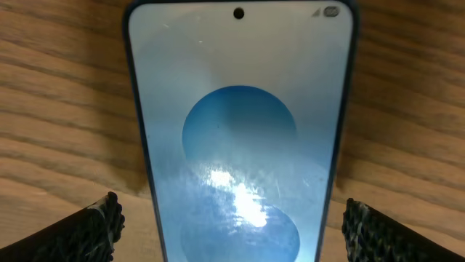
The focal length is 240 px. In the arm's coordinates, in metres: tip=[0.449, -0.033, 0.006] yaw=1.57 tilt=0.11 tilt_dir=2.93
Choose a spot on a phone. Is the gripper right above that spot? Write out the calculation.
Phone: at (241, 64)
Spot straight below the gripper: (232, 208)
Offset right in the picture ~ 0.003 m
Offset up in the picture ~ 0.058 m
Picture right, in the arm's axes = (cos(yaw), sin(yaw)) = (cos(1.57), sin(1.57)) = (0.001, 1.000)
Picture up, in the arm's axes = (-sin(yaw), cos(yaw)) = (-1.000, 0.001)
Move = offset right * picture right + offset up * picture up = 0.003 * (0.001, 1.000) + 0.058 * (-1.000, 0.001) = (-0.058, 0.003) m
New position = tip + move = (0.449, -0.033) + (-0.058, 0.003) = (0.391, -0.030) m
Distance to move = sqrt((-0.058)**2 + 0.003**2) = 0.058 m
Lined up (within 0.02 m)? 0.058 >= 0.02, so no
